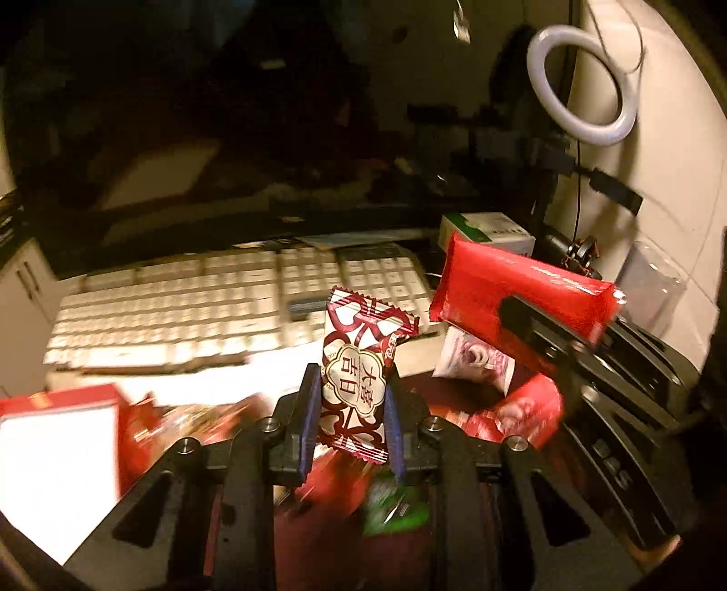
1. I want to know how far the red packet at (527, 409) is from the camera. Give it in centimeters.
~18.8 centimeters
2. The surface at (345, 56) vs the surface at (287, 458): how much deeper into the scene is the first in centimeters?
~10.5 centimeters
3. The surface at (270, 257) is how far from the surface at (558, 261) in centimeters?
~33.9 centimeters
4. Where in the image can you see the white keyboard?
(205, 314)
5. Give the pixel coordinates of a white-pink packet.
(473, 359)
6. Give an estimate of the distance between the red-and-white patterned candy packet at (359, 364) and the surface at (274, 85). Give it in centimeters.
~22.7 centimeters
